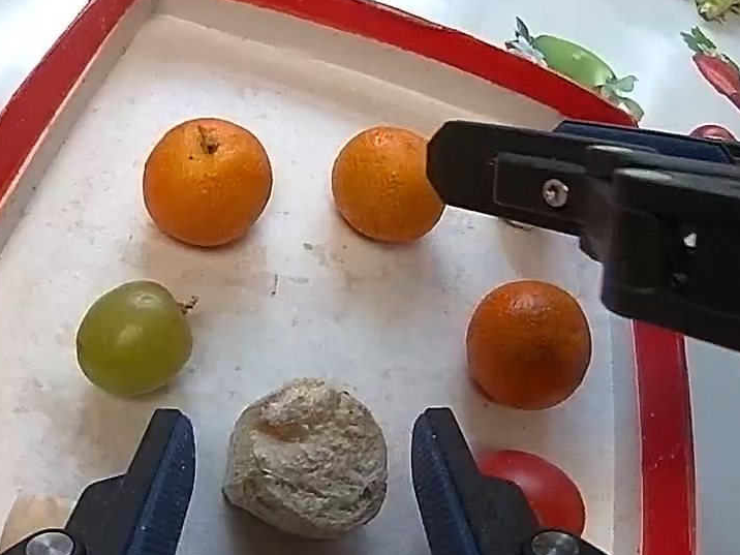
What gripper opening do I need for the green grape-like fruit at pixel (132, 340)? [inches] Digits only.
1.0
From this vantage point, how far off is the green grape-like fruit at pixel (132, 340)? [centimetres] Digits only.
14.0
